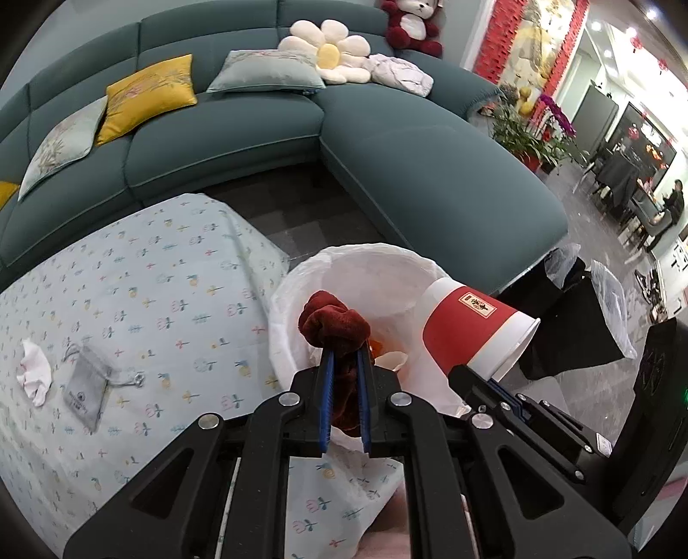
In this image, the depth of the scrunchie at pixel (x=333, y=325) is roughly 11.1 cm.
distance from the bin at pixel (x=297, y=293) to the flowered cloth at pixel (x=151, y=280) is roughly 21.1 cm
The bin at pixel (x=297, y=293) is at a depth of 28.5 cm.
Looking through the camera, the spot at (x=292, y=286) is about 28.0 cm away.
The flowered cloth at pixel (x=151, y=280) has a depth from the camera of 28.9 cm.
A string stretched from the scrunchie at pixel (x=333, y=325) to the spot at (x=324, y=404) would measure 3.9 cm.
The actual distance between the spot at (x=141, y=247) and the spot at (x=292, y=286) is close to 26.4 cm.
